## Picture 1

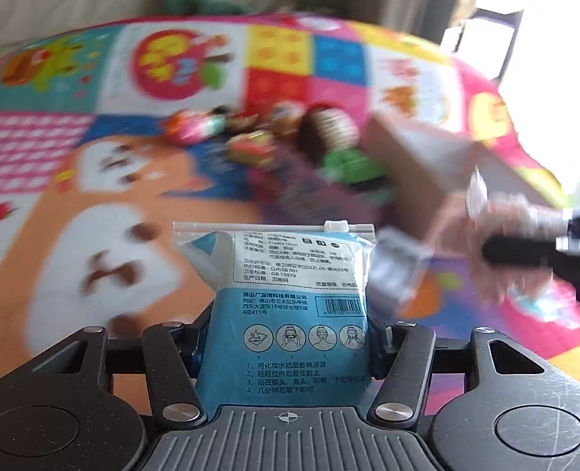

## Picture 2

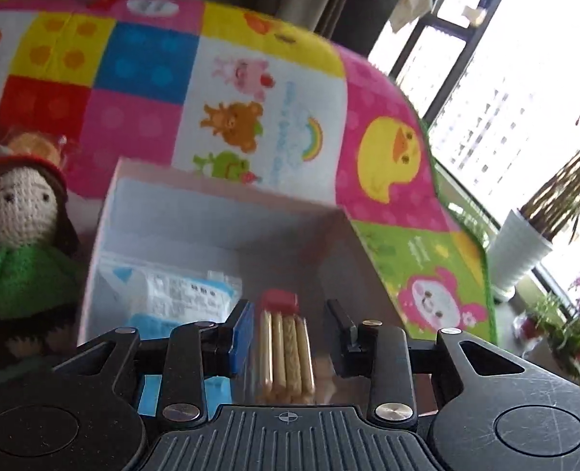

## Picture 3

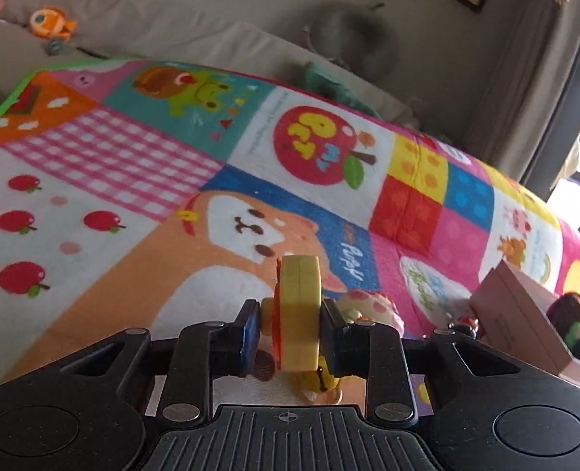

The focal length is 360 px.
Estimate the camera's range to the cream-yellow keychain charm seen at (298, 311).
5.0 inches
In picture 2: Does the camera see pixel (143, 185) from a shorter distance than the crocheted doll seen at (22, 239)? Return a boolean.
false
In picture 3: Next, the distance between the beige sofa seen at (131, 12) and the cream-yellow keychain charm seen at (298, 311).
51.5 inches
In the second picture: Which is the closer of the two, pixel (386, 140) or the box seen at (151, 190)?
the box seen at (151, 190)
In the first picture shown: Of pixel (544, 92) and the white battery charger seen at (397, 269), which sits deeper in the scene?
pixel (544, 92)
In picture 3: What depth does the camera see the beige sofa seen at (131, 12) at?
39.3 inches
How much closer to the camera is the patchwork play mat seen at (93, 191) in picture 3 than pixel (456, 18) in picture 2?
76.4 inches
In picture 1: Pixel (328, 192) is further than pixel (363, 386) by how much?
8.1 inches
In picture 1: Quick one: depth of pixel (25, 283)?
7.5 inches
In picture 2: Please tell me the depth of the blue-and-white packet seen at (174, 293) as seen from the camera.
7.8 inches
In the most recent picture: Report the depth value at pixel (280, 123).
18.9 inches
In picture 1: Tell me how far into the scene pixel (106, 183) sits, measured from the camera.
11.6 inches
